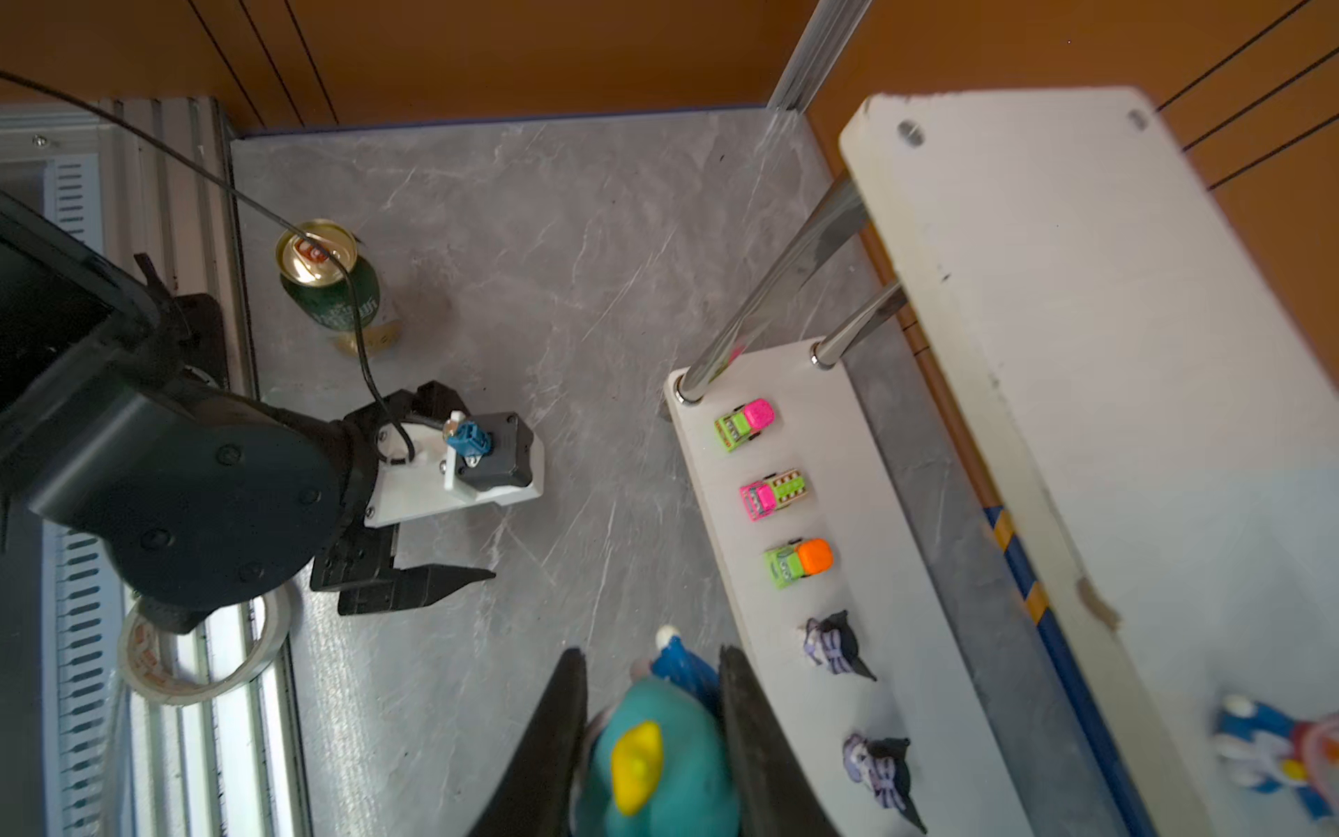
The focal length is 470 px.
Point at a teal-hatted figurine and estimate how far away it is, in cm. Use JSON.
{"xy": [653, 786], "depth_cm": 6.5}
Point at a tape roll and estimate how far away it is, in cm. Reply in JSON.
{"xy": [150, 678], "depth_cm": 33.0}
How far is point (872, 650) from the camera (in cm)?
42.0
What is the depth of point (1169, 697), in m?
0.14
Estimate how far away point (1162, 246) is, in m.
0.21
